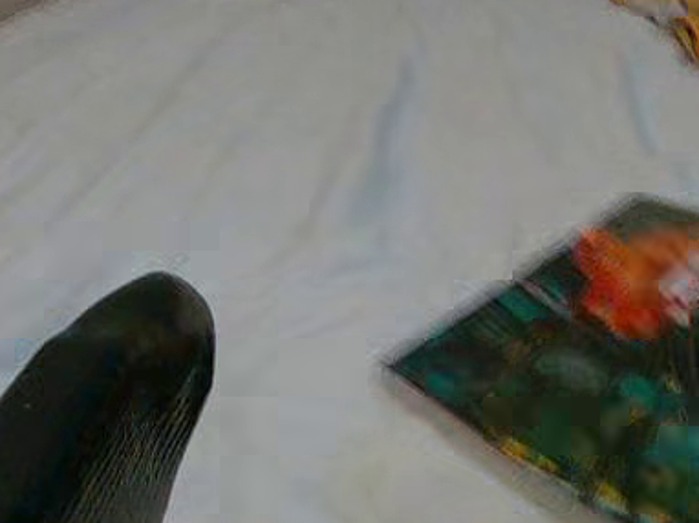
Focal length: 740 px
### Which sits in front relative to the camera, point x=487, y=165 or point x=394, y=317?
The nearer one is point x=394, y=317.

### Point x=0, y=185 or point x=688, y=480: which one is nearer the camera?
Point x=688, y=480 sits closer.

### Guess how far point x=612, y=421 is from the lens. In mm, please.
That's 263 millimeters.

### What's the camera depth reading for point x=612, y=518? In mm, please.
It's 235 millimeters away.

